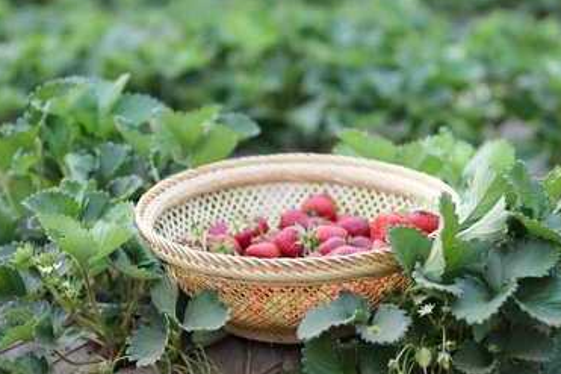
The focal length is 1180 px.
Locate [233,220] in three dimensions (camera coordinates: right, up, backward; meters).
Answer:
(-0.11, -0.08, -2.81)

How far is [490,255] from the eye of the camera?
2.26 metres

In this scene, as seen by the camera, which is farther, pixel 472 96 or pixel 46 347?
pixel 472 96

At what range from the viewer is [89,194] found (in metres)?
2.59

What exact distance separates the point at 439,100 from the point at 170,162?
1.51m

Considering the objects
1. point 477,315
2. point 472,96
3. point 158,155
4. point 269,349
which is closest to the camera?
point 477,315

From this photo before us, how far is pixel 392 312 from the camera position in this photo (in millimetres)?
2235

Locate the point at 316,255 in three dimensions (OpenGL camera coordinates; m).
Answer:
(0.07, -0.14, -2.41)

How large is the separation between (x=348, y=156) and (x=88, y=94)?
2.31 feet

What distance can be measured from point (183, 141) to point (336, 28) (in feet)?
6.56

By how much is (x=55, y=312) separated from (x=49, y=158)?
65 centimetres

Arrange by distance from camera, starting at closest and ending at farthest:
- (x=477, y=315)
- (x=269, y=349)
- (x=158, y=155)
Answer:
1. (x=477, y=315)
2. (x=269, y=349)
3. (x=158, y=155)

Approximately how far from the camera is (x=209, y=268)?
7.53ft

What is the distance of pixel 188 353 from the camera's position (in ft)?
8.23

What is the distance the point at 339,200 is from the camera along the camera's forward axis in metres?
2.83

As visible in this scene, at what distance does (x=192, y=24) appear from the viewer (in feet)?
16.3

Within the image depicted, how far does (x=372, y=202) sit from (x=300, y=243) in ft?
1.16

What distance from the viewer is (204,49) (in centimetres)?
459

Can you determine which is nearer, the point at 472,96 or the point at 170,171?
the point at 170,171

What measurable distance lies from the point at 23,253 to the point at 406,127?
2131 mm

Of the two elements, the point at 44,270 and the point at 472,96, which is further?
the point at 472,96

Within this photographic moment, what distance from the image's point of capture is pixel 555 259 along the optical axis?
86.8 inches

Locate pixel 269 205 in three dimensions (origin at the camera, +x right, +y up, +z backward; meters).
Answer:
(-0.03, -0.04, -2.86)
